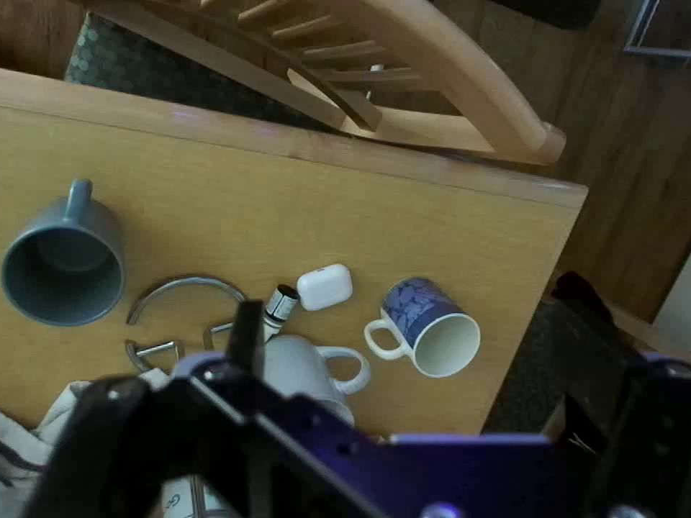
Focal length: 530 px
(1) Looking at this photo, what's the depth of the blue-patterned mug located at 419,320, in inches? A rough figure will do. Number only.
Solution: 22
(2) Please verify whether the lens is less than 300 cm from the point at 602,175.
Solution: Yes.
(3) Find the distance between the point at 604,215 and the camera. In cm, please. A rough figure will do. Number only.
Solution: 190
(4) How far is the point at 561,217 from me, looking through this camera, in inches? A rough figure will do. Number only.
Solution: 26
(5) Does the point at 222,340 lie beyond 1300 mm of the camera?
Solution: No.
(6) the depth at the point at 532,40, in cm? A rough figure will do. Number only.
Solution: 153
